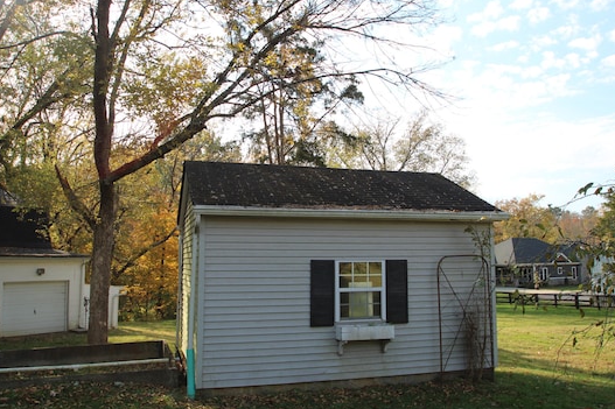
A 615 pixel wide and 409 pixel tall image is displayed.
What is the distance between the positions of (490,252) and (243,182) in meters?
4.74

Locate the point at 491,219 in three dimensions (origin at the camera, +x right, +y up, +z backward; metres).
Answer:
(3.34, -0.28, -8.81)

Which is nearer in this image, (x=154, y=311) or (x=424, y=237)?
(x=424, y=237)

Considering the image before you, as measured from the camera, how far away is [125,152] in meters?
13.3

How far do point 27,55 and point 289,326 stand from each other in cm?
961

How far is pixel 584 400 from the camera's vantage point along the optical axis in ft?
25.6

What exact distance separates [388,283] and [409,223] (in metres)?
1.19

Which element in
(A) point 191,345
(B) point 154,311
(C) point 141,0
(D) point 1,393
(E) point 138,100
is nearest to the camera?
(D) point 1,393

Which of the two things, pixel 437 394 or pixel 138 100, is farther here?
pixel 138 100

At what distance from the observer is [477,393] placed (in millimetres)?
8026

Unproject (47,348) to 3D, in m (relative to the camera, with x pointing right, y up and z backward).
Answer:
(-4.88, -2.71, -8.89)

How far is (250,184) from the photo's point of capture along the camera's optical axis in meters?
8.76

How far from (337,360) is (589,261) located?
5.52 metres

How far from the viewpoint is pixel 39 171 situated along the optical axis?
13.1 m

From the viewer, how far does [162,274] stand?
24.3m

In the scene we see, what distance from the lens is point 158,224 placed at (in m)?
23.6

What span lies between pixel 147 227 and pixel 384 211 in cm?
1791

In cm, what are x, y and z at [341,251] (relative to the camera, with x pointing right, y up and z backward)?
(58, -81, -834)

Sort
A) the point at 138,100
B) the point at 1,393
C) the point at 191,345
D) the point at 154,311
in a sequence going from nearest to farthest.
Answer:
the point at 1,393 < the point at 191,345 < the point at 138,100 < the point at 154,311

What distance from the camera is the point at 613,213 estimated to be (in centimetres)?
414

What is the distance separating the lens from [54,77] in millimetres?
13106

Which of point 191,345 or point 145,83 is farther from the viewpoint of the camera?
point 145,83

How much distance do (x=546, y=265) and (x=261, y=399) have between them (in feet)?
15.7
